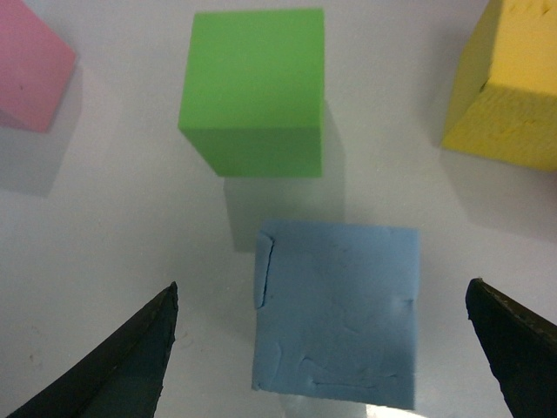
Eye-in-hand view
Which side edge, left or right, could the yellow cube at (501, 117) reach only after the longer sideways trip? left
Which is nearer the right edge of the frame, the green cube at (252, 109) or the yellow cube at (501, 117)? the yellow cube
